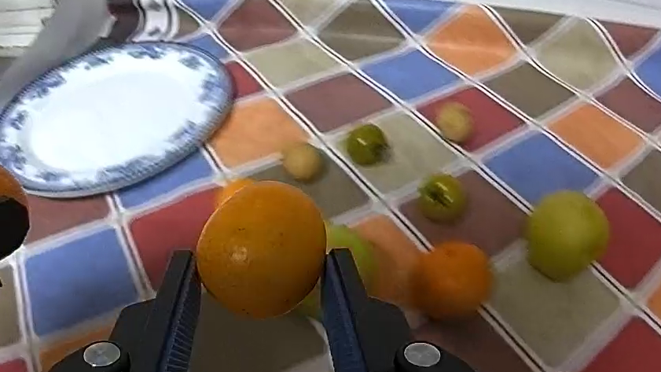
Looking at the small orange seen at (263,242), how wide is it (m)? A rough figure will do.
0.03 m.
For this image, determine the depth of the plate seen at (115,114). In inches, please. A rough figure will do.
16 in.
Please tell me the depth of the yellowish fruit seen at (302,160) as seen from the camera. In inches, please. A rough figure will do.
12 in.
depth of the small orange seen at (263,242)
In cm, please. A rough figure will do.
11 cm.
